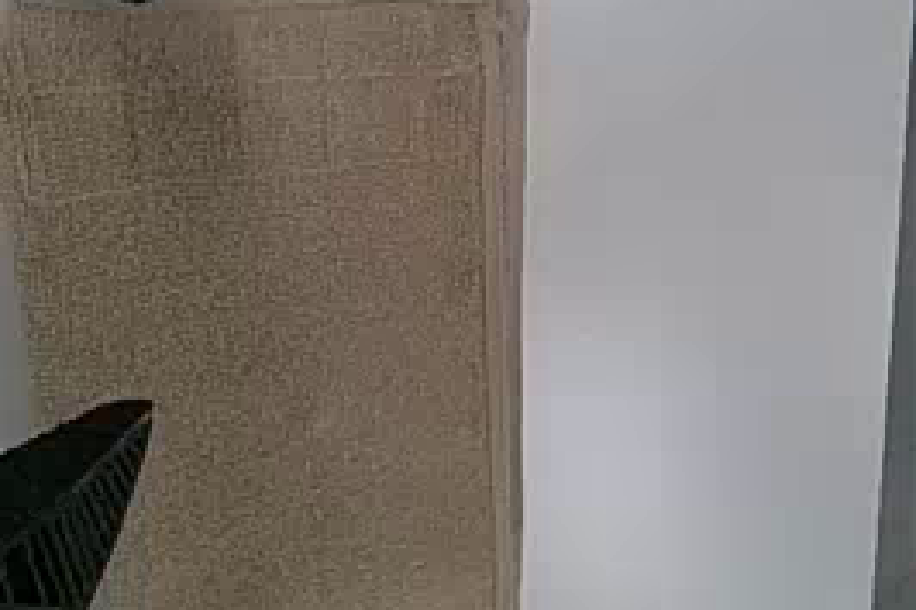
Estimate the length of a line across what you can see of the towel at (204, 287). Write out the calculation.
Real size ≈ 16.9 cm
Opposite edges: (22, 287), (514, 287)
Size in pixels = 514 - 22 = 492 px
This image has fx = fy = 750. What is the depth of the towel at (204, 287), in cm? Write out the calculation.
Depth = focal length · real size / size in pixels = 750 · 16.9 / 492 = 25.8 cm
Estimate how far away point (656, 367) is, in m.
0.338
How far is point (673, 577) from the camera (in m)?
0.363
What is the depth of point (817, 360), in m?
0.389
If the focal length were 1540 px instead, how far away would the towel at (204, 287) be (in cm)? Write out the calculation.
Depth = focal length · real size / size in pixels = 1540 · 16.9 / 492 = 52.9 cm
